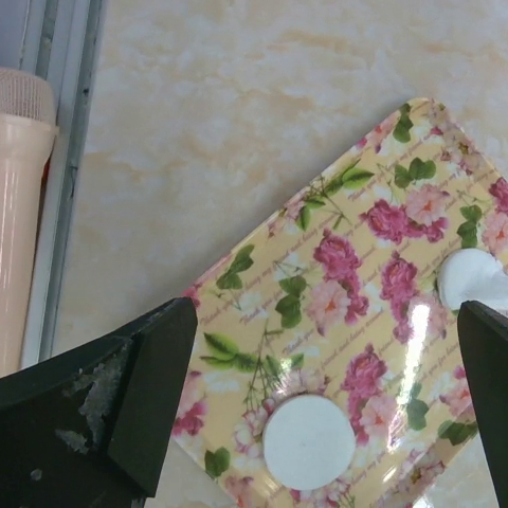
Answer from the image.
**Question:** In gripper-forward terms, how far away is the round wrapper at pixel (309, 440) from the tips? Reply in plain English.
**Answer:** Around 0.8 inches forward.

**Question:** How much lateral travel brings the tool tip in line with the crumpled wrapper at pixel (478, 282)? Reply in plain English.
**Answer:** It's 4.6 inches right.

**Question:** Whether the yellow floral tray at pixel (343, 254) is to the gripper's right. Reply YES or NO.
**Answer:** YES

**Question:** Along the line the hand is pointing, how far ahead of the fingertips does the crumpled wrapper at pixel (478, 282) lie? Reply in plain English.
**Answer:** 4.9 inches along the approach axis.

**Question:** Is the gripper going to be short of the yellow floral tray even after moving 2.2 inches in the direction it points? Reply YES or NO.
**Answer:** YES

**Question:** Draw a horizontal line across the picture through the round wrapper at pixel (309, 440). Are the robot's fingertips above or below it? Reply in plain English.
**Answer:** In the picture, the robot's fingertips are above the round wrapper at pixel (309, 440).

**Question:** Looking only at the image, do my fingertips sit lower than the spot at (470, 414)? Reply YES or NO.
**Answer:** NO.

